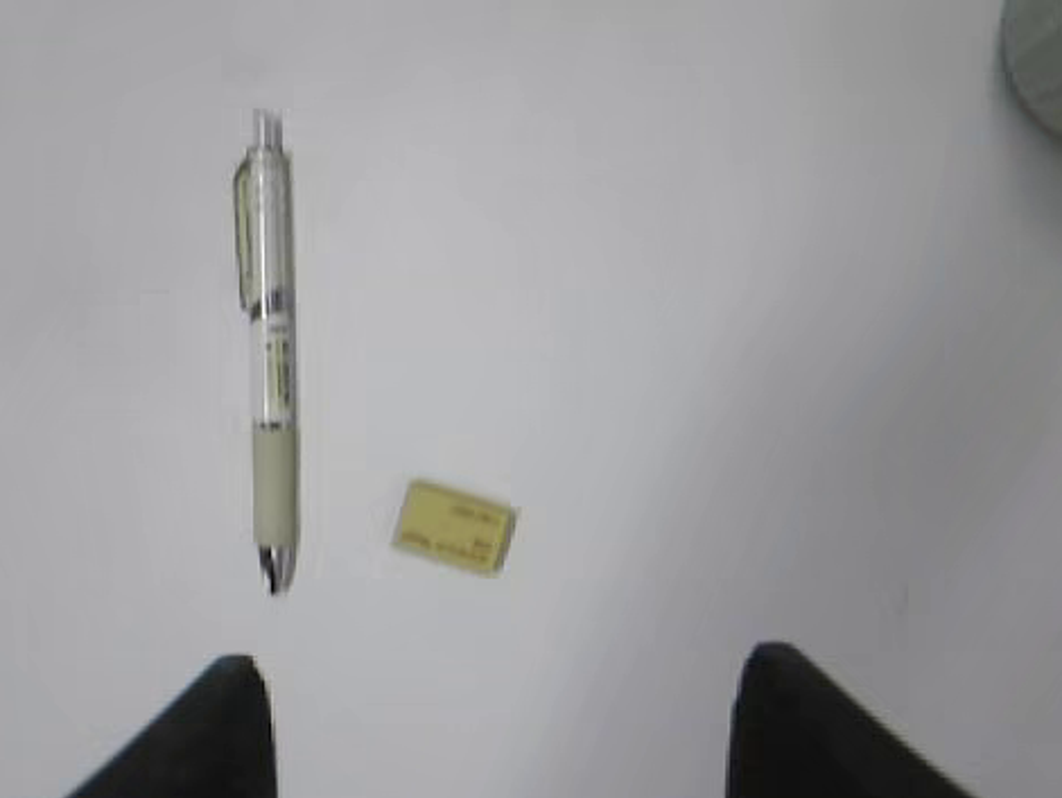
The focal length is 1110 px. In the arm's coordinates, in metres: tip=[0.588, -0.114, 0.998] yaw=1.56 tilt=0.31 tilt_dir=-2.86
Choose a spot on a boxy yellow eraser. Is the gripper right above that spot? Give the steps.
Boxy yellow eraser: at (457, 530)
Spot straight below the gripper: (557, 491)
Offset right in the image ≈ -0.030 m
Offset up in the image ≈ -0.010 m
Image right, in the arm's axes = (cos(yaw), sin(yaw)) = (cos(1.56), sin(1.56)) = (0.011, 1.000)
Image up, in the arm's axes = (-sin(yaw), cos(yaw)) = (-1.000, 0.011)
Move = offset right · image right + offset up · image up = -0.030 · (0.011, 1.000) + (-0.010) · (-1.000, 0.011) = (0.010, -0.030) m
Target = tip + move = (0.588, -0.114) + (0.010, -0.030) = (0.598, -0.144) m
Distance to move = √(0.010² + (-0.030)²) = 0.032 m
Lined up (within 0.02 m)? 0.032 ≥ 0.02, so no
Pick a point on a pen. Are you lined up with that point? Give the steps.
Pen: at (263, 179)
Spot straight below the gripper: (557, 491)
Offset right in the image ≈ -0.085 m
Offset up in the image ≈ 0.092 m
Image right, in the arm's axes = (cos(yaw), sin(yaw)) = (cos(1.56), sin(1.56)) = (0.011, 1.000)
Image up, in the arm's axes = (-sin(yaw), cos(yaw)) = (-1.000, 0.011)
Move = offset right · image right + offset up · image up = -0.085 · (0.011, 1.000) + 0.092 · (-1.000, 0.011) = (-0.093, -0.084) m
Target = tip + move = (0.588, -0.114) + (-0.093, -0.084) = (0.495, -0.198) m
Distance to move = √((-0.093)² + (-0.084)²) = 0.125 m
Lined up (within 0.02 m)? 0.125 ≥ 0.02, so no
